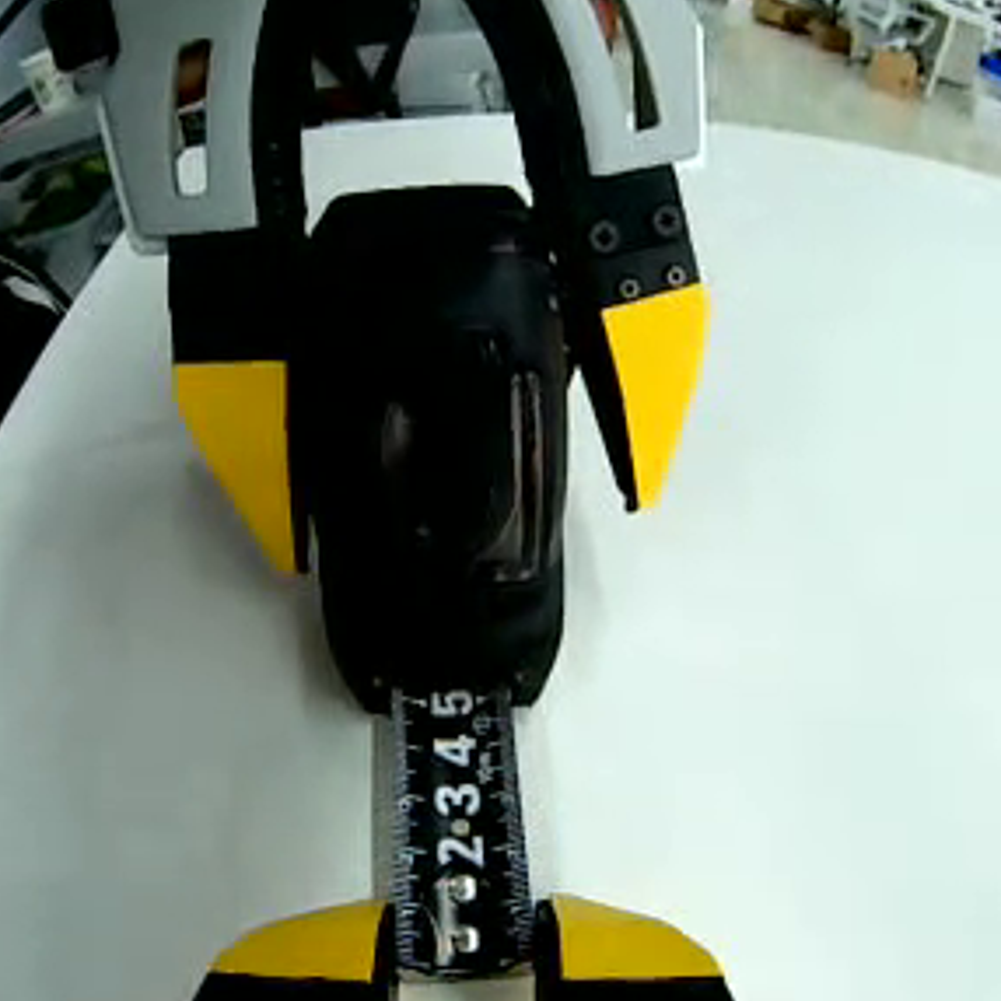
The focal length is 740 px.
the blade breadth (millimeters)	22
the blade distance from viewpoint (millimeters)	125
